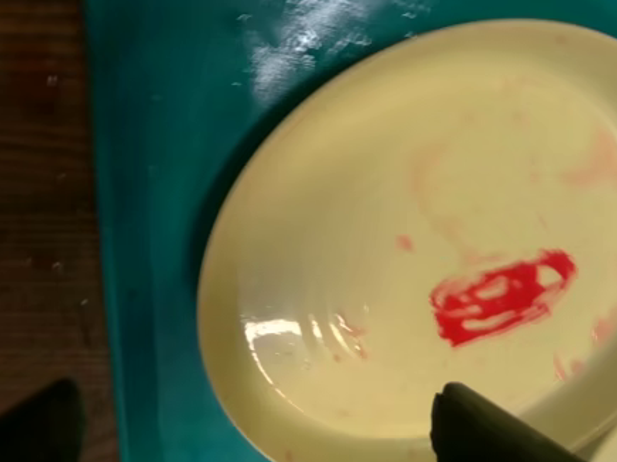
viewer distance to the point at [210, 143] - 0.152 m
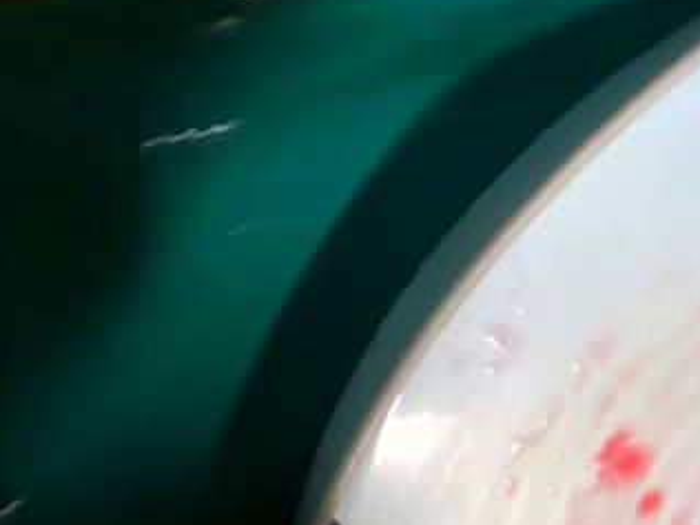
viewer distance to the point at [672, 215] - 0.103 m
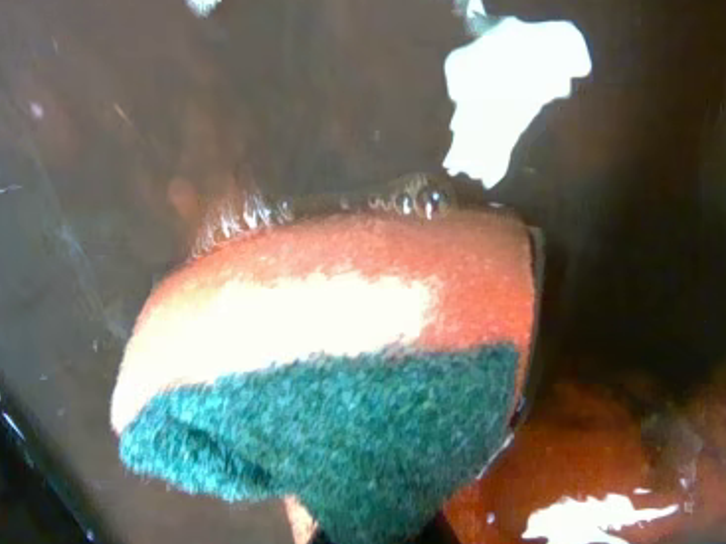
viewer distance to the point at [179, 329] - 0.086 m
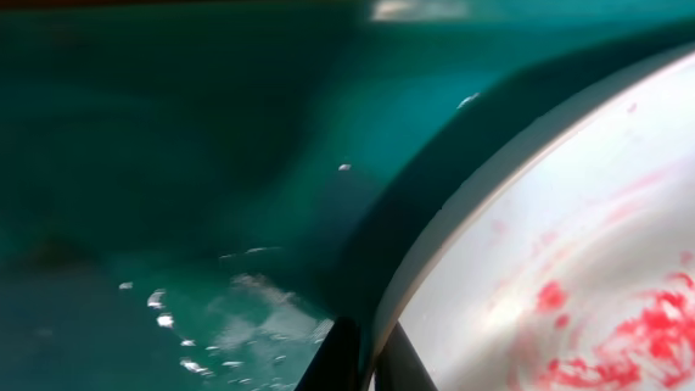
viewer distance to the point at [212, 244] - 0.090 m
